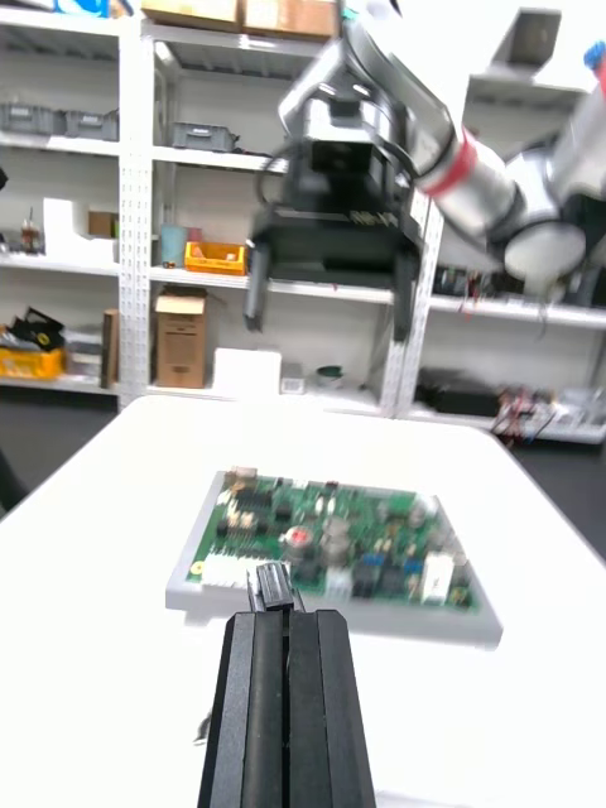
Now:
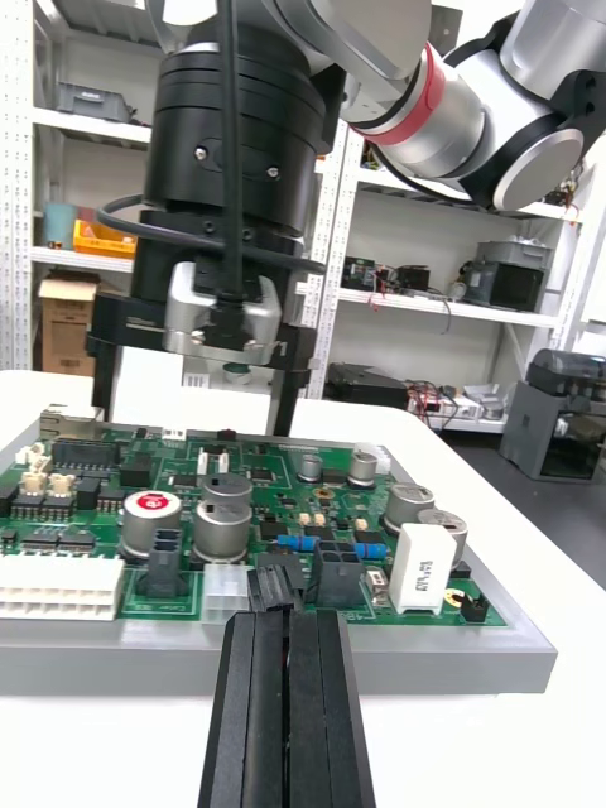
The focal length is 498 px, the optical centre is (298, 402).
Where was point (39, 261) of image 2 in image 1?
[156, 280]
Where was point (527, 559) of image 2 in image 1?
[570, 575]
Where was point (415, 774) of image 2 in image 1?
[450, 712]
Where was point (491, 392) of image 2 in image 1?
[593, 396]
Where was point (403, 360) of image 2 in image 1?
[494, 363]
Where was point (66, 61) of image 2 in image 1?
[180, 100]
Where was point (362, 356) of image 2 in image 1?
[452, 360]
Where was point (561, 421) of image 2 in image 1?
out of view
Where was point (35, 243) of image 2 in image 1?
[153, 263]
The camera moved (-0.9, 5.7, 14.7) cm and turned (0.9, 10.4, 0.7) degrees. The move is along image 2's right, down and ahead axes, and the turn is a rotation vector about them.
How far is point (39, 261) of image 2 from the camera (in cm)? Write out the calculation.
Match in image 1: (156, 280)
Lens distortion: small
With the camera's turn undone = (156, 280) rotated by (-0.9, -10.4, -0.7) degrees = (51, 282)
Shift in y = 282 − 261 = 21 px
Pixels from centre = 282 − 402 = -120 px
Depth = (focal length × move down − pixels from centre × move ahead) ÷ shift = (498 × 5.7 − (-120) × 14.7) ÷ 21 = (2838.6 − (-1764)) ÷ 21 = 4602.6 ÷ 21 = 219.2 cm
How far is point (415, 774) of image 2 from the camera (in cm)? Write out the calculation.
Match in image 1: (450, 712)
Lens distortion: too large to triangulate
Depth by eye ≈ 25.6 cm
